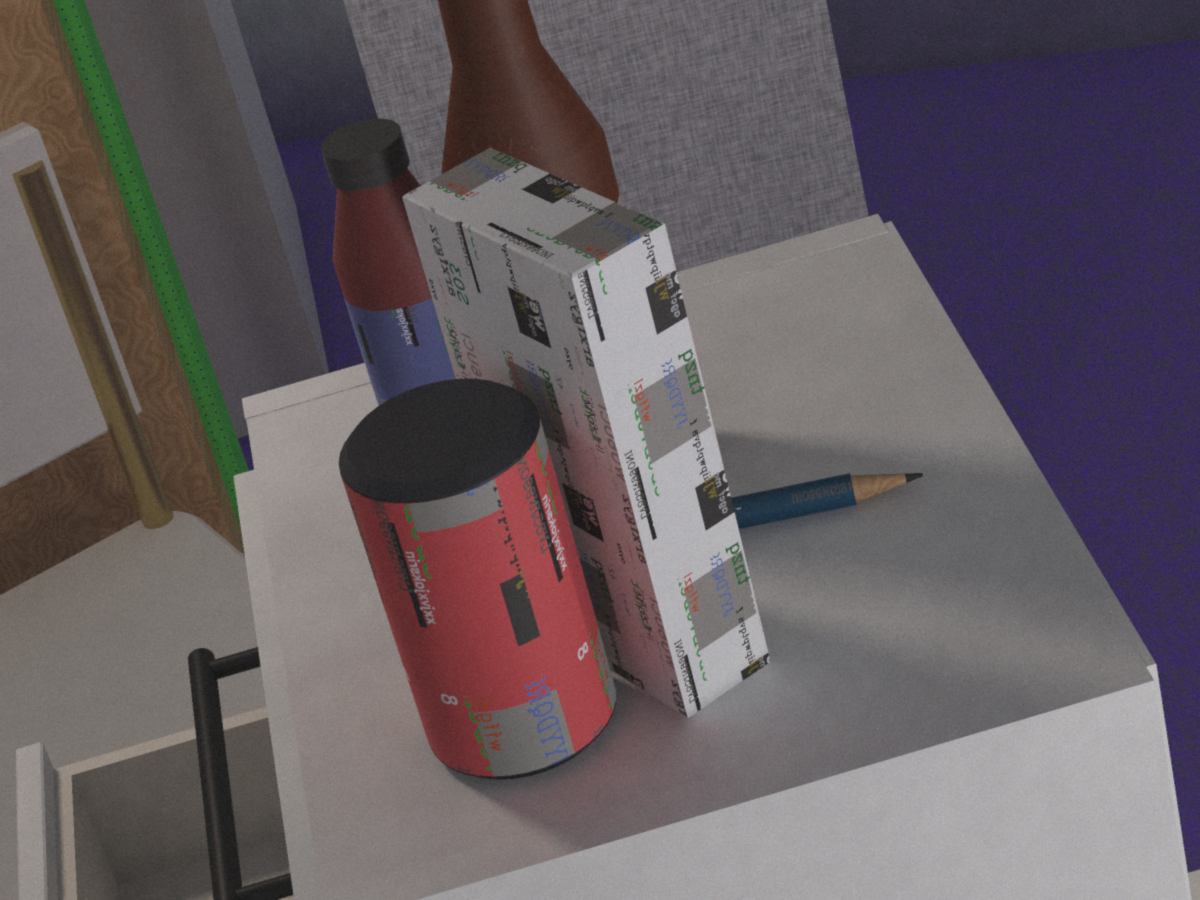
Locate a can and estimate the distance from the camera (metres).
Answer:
(479,577), 0.922 metres

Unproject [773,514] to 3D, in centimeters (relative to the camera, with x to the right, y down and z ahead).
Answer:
(6.3, 2.3, 105.4)

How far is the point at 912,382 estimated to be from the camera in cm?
111.7

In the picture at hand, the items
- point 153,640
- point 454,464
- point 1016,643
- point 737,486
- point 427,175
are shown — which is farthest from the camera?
point 427,175

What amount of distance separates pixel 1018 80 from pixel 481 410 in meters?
3.07

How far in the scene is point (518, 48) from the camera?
1.00m

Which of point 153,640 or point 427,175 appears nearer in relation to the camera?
point 153,640

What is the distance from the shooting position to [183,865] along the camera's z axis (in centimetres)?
129.3

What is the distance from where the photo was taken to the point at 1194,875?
1612 millimetres

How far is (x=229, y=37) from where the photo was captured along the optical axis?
359.7cm

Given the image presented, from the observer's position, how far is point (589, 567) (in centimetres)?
98.0

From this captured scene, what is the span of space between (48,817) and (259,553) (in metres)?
0.16

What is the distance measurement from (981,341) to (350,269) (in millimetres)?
2382

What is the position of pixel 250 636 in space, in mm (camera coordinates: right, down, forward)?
(-288, 153, 2405)

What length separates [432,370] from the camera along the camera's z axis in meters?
1.09

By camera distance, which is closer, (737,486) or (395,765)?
(395,765)

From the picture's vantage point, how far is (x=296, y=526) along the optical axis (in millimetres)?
1129

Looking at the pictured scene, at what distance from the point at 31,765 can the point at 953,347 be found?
17.01 inches
